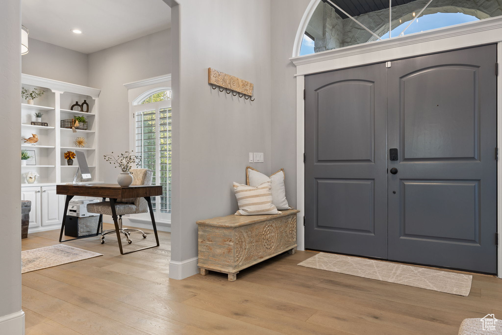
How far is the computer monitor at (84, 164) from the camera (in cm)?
453.1
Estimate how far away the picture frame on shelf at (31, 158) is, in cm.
539.8
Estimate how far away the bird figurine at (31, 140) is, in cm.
528.5
